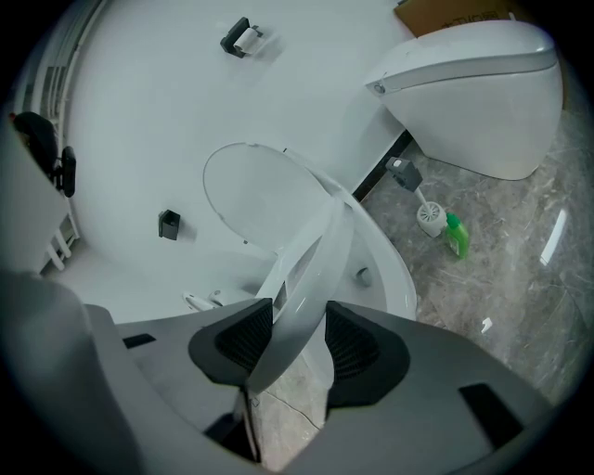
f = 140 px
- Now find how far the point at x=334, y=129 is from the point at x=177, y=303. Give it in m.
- Around 2.15 meters.
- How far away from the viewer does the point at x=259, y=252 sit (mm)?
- Around 1044 millimeters.
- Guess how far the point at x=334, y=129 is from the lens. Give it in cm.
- Around 62 centimeters.
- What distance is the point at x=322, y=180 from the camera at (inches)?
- Around 17 inches.
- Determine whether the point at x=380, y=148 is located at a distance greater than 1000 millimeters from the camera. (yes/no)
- No.
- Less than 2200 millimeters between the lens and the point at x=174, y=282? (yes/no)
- Yes.
